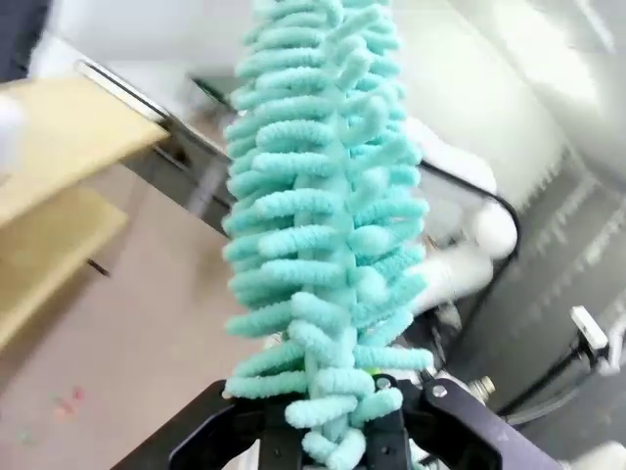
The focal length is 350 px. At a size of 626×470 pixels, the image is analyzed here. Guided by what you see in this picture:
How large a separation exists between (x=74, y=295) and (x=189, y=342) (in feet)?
0.883

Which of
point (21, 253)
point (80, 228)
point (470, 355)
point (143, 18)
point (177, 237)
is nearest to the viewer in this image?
point (21, 253)

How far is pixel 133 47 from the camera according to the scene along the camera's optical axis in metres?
2.486

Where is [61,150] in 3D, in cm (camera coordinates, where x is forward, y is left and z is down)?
(31.9, 30.0, -11.9)

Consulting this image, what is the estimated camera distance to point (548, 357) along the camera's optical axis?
2.290 m

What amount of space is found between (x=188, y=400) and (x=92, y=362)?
0.196 metres

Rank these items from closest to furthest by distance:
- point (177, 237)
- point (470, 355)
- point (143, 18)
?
1. point (177, 237)
2. point (143, 18)
3. point (470, 355)

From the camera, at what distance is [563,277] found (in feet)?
8.140

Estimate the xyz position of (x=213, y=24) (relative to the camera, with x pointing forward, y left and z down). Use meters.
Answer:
(3.234, 1.183, -2.534)

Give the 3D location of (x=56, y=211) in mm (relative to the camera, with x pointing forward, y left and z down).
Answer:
(483, 451, -72)

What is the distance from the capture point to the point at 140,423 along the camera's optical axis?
0.498 metres

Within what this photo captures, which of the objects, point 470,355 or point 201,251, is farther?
point 470,355

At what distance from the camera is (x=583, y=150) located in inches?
99.18

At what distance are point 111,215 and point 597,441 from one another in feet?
9.027

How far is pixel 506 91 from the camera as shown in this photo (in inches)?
122.57

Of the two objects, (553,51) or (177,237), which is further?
(553,51)

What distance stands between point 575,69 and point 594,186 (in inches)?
41.11

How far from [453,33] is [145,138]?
3.709m

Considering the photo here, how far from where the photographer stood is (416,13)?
3134 mm

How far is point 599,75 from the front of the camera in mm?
1778

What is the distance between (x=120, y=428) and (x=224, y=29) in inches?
163.90

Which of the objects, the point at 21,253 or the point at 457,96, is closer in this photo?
the point at 21,253

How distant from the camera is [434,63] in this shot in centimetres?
337.1
